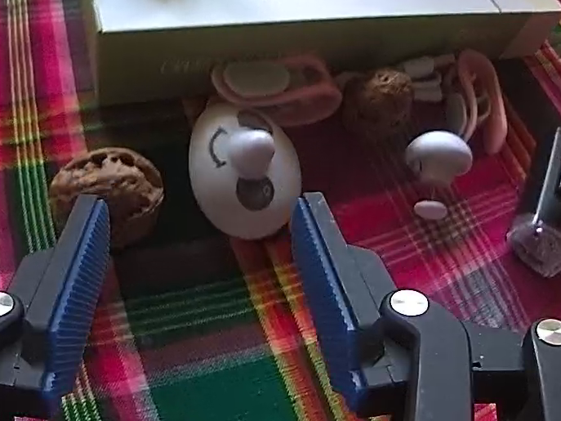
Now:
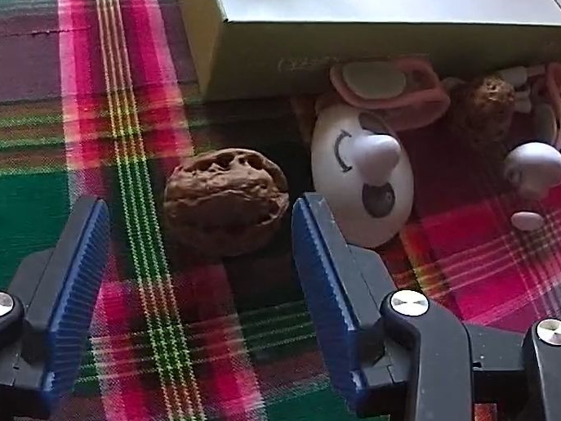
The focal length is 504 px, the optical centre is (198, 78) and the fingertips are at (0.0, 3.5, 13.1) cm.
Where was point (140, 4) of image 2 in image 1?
[48, 19]
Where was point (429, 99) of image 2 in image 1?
[319, 94]
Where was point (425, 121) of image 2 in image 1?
[320, 115]
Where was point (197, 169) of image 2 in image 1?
[75, 168]
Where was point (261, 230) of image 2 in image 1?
[135, 222]
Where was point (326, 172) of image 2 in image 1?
[200, 167]
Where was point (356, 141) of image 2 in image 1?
[232, 137]
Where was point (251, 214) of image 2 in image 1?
[123, 208]
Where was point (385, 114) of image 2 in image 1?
[274, 111]
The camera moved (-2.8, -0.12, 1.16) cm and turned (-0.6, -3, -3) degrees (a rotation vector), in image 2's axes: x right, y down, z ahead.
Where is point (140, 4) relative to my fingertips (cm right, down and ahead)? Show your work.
In image 1: (48, 19)
Lens distortion: too large to triangulate
Estimated depth ≈ 19.2 cm
Right of the camera = (x - centre x) · depth / focal length = (140 - 198) · 19.2 / 504 = -2.2 cm
Down from the camera = (y - centre y) · depth / focal length = (4 - 78) · 19.2 / 504 = -2.8 cm
Offset = (right, down, depth) - fingertips = (-2.2, -2.8, 19.2) - (0.0, 3.5, 13.1) = (-2.2, -6.3, 6.1) cm
If I closed now, would that point be between the fingertips? no
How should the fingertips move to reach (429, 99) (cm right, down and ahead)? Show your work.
In image 1: (319, 94)
Lens distortion: too large to triangulate
Estimated depth ≈ 15.5 cm
Right of the camera ≈ 7.7 cm
Down from the camera ≈ 0.7 cm
Offset = (right, down, depth) - fingertips = (7.7, 0.7, 15.5) - (0.0, 3.5, 13.1) = (7.7, -2.8, 2.4) cm
If I closed now, would that point be between the fingertips? no
